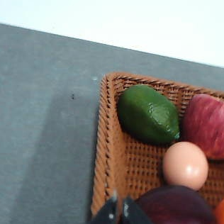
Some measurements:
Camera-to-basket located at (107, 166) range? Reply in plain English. The depth is 23.8 centimeters.
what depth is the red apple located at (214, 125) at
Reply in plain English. It's roughly 33.7 centimeters from the lens.
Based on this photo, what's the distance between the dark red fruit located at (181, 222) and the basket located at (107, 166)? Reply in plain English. Roughly 6.8 centimeters.
